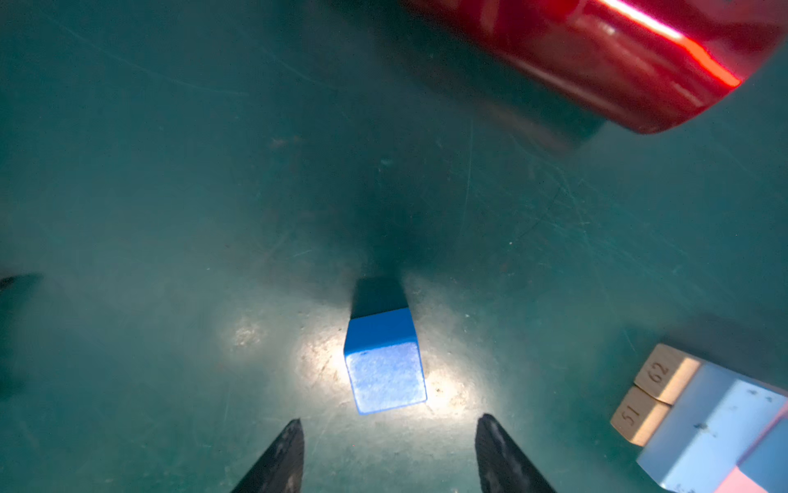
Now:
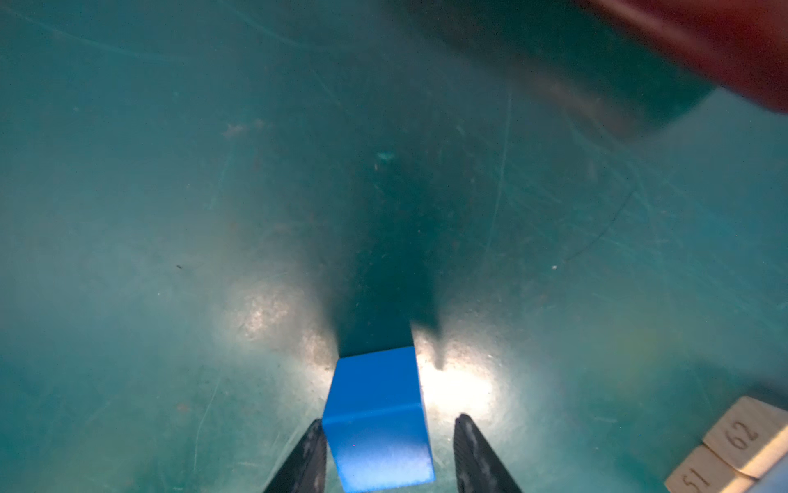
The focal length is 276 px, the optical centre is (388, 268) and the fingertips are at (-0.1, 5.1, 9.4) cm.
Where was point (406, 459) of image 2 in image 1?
[405, 382]
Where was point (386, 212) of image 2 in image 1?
[387, 202]
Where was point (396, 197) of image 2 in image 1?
[394, 191]
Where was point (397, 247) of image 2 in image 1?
[395, 229]
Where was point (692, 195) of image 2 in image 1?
[601, 190]
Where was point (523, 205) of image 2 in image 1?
[485, 197]
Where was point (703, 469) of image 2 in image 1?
[635, 404]
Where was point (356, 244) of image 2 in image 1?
[364, 227]
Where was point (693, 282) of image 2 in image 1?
[611, 254]
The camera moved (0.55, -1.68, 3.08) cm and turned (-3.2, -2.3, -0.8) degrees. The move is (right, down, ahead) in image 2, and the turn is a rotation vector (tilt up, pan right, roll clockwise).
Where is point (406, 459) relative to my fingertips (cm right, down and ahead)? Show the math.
Same point in image 1: (405, 382)
Lens distortion: small
Corrected for the turn = (405, 382) rotated by (3.2, 2.3, 0.8) degrees = (414, 365)
Shift in y = 365 - 459 = -94 px
Pixels from centre = 365 - 268 = 97 px
Depth = (focal length × move down - pixels from centre × move ahead) / shift = (276 × (-1.68) - 97 × 3.08) / (-94) = (-463.68 - 298.76) / (-94) = -762.44 / (-94) = 8.1 cm
Right of the camera ≈ 0.5 cm
Down from the camera ≈ 5.2 cm
From the fingertips = (right, down, depth) - fingertips = (0.5, 5.2, 8.1) - (-0.1, 5.1, 9.4) = (0.6, 0.1, -1.3) cm
Between the fingers? yes
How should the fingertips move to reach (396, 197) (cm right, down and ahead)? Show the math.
Same point in image 1: (394, 191)
Lens distortion: small, but non-square pixels can throw off triangulation
Depth ≈ 8.8 cm
Right of the camera ≈ 0.2 cm
Down from the camera ≈ -2.1 cm
From the fingertips = (right, down, depth) - fingertips = (0.2, -2.1, 8.8) - (-0.1, 5.1, 9.4) = (0.3, -7.2, -0.6) cm
Between the fingers? no
